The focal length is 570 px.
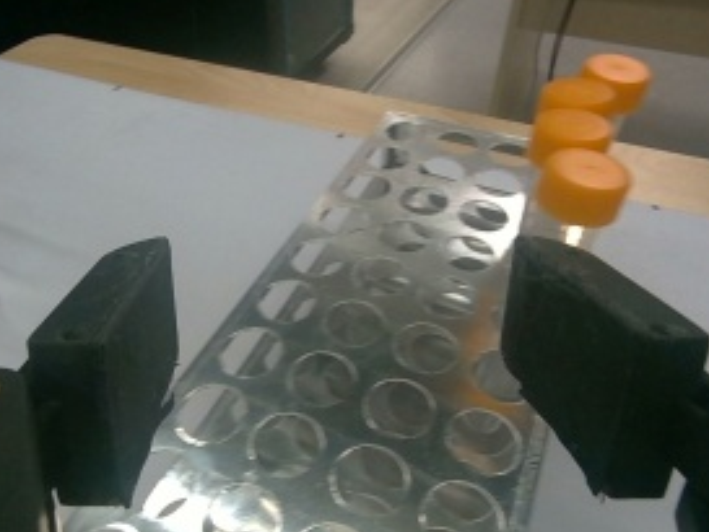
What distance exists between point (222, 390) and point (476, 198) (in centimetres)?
12.6

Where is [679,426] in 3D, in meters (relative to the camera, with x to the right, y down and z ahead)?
(0.042, 0.021, 0.077)

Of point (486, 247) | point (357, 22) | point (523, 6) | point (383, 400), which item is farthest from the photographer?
point (357, 22)

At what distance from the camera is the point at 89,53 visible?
544 millimetres

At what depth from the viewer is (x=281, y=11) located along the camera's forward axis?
1.524m

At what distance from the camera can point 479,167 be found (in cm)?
24.4

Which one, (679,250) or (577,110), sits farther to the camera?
(679,250)

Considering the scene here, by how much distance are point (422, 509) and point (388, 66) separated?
206.7 centimetres

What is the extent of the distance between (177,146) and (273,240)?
124 millimetres

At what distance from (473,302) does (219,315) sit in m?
0.140

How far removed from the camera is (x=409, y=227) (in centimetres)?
21.5

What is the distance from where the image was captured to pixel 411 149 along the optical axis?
0.833 ft

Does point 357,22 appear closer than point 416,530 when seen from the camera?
No

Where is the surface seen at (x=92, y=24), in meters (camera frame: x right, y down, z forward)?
(-0.654, -0.603, 1.362)

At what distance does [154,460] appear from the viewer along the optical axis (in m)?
0.142

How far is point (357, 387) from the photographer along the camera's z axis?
6.32 inches

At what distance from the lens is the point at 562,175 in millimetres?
146

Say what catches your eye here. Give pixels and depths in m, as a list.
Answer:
- metal rack (362, 362): 0.167 m
